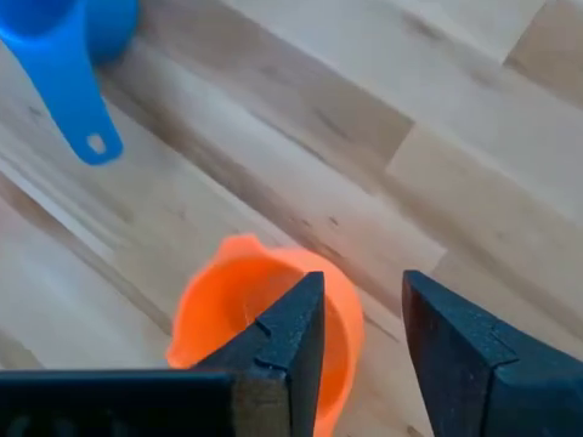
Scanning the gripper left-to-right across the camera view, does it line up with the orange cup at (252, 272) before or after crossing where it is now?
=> before
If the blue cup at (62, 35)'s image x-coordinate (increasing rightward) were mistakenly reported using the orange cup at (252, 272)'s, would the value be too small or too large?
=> too large
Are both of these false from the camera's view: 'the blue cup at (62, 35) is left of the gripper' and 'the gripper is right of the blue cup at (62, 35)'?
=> no
